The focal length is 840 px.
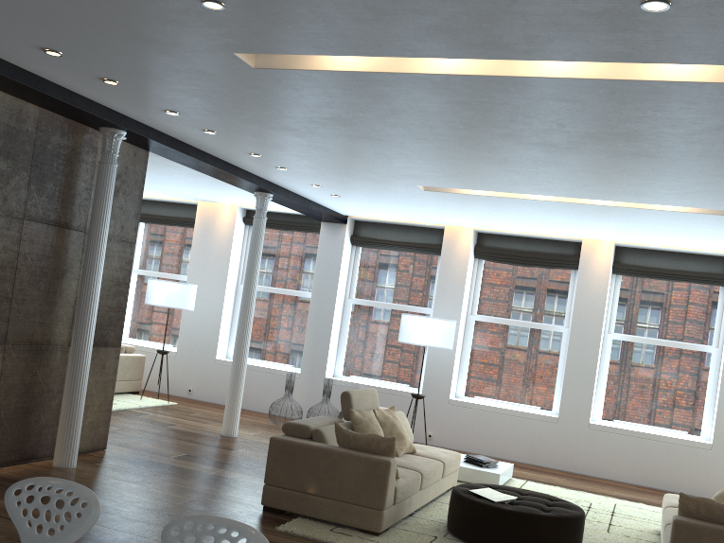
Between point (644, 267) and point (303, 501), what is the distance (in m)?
6.43

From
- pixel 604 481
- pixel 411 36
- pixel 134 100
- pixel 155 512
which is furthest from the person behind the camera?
pixel 604 481

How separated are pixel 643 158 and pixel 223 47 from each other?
307cm

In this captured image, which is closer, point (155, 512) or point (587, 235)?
point (155, 512)

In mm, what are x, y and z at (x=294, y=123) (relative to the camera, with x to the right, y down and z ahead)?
(-512, -1124, 6417)

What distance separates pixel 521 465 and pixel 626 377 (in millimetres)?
1783

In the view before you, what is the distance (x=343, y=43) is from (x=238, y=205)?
8.49 meters

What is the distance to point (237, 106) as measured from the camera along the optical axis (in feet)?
20.1

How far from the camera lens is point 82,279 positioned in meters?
7.06

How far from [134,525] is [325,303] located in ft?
21.9

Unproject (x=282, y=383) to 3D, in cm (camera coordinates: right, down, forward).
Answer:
(-116, 164, 1216)

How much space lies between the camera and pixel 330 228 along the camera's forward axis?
1215cm

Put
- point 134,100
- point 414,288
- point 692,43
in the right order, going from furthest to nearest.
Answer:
point 414,288 → point 134,100 → point 692,43

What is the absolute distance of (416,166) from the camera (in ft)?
24.6

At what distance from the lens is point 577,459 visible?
10720 millimetres

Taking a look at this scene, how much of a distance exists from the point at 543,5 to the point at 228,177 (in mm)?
5911

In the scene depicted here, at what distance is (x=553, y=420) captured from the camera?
428 inches

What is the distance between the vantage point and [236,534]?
5.73 m

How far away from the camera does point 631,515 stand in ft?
27.5

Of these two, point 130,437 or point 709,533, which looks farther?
point 130,437

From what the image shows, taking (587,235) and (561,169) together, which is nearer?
(561,169)

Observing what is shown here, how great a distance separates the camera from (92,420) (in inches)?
303

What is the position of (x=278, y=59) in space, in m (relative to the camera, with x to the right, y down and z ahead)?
(-0.49, -1.26, 5.02)
